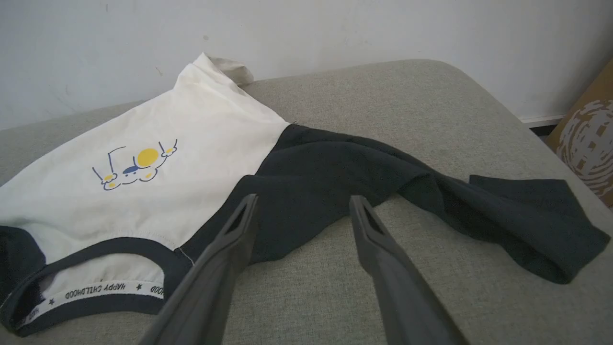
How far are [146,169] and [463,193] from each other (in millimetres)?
306

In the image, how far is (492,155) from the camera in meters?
0.24

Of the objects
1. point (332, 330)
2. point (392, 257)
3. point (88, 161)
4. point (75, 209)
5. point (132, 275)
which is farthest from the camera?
point (88, 161)

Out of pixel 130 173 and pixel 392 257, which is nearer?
pixel 392 257

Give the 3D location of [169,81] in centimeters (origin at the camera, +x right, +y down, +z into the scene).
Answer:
(-30.0, -20.0, 51.9)

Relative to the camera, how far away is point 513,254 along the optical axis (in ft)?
0.56

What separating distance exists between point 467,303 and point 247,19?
1.703 ft

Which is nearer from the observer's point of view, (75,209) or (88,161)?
(75,209)

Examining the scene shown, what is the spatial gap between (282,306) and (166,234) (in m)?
0.12

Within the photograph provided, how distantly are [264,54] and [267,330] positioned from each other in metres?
0.49

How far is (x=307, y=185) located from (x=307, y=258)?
6.3cm

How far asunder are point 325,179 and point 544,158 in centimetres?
23.5

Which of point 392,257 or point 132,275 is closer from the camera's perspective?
point 392,257

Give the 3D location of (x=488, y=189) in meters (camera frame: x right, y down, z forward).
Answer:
(0.158, 0.016, 0.198)

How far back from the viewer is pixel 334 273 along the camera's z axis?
175mm

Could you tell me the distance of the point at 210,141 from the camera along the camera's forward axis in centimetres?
27.4

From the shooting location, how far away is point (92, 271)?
188 mm

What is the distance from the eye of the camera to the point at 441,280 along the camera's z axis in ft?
0.55

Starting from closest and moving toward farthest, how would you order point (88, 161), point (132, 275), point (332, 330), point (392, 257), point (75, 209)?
point (392, 257), point (332, 330), point (132, 275), point (75, 209), point (88, 161)

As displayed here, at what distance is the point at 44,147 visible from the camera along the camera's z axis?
32.5cm

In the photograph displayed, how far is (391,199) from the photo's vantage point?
207 millimetres

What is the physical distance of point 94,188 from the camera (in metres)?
0.24

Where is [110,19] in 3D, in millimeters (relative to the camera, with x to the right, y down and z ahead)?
(-359, -282, 420)
